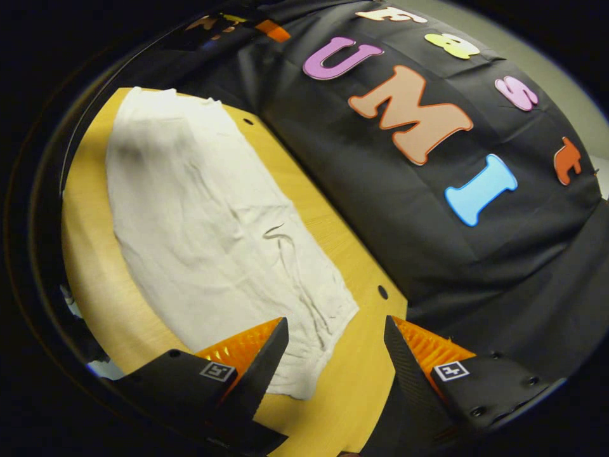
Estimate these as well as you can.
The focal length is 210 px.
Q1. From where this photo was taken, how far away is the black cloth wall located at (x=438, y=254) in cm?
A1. About 59.4 cm from the camera.

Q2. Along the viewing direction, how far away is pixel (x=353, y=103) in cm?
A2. It's about 60.8 cm away.

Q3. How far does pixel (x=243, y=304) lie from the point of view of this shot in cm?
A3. Estimated at 25.1 cm.

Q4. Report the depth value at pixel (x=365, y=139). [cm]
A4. 65.8 cm, roughly.

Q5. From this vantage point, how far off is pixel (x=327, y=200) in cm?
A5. Roughly 82.4 cm from the viewpoint.

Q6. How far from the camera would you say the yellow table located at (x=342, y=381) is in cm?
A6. About 25.0 cm from the camera.

